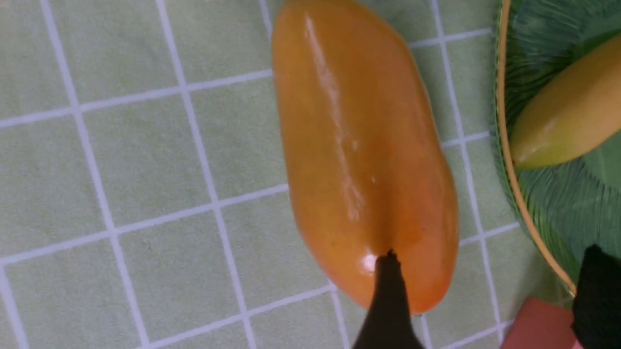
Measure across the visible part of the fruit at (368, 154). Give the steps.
True size ≈ 5.3 cm
Endpoints: (286, 166), (440, 145)
Size in the image = √((440 − 286)² + (166 − 145)²) = 155 px
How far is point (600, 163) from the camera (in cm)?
24.0
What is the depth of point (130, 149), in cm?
16.8
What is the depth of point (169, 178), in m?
0.17
